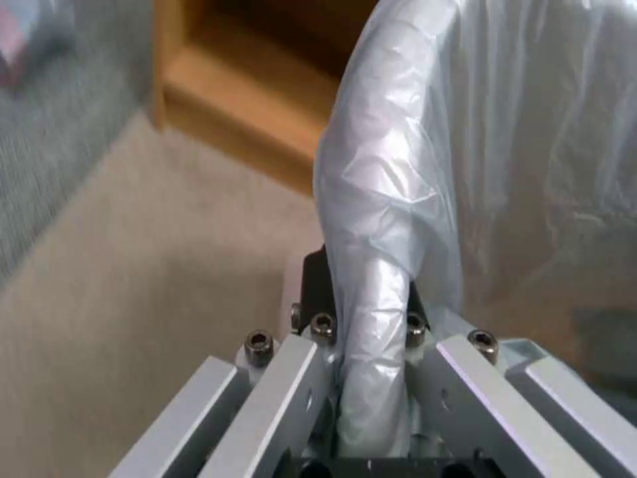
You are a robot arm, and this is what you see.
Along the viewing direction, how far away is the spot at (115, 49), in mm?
517 mm
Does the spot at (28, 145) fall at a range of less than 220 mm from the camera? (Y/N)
N
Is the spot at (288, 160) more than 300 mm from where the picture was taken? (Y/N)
Y
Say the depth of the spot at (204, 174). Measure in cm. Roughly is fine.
46 cm
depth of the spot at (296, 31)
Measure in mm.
626 mm
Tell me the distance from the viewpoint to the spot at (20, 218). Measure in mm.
347 mm
